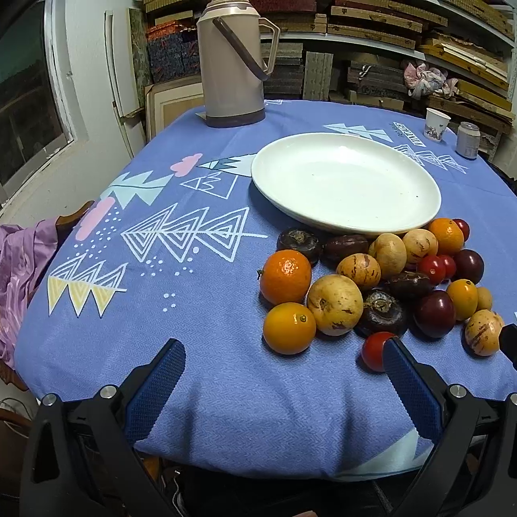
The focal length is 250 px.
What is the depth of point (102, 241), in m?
0.257
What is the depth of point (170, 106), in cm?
117.3
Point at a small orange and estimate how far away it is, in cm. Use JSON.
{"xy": [446, 230], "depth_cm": 22.1}
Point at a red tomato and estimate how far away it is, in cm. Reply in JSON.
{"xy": [373, 345], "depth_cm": 15.8}
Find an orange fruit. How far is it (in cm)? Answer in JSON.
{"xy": [289, 327], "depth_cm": 16.0}
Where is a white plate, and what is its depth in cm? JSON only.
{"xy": [333, 182], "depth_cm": 32.0}
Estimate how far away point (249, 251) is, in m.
0.248
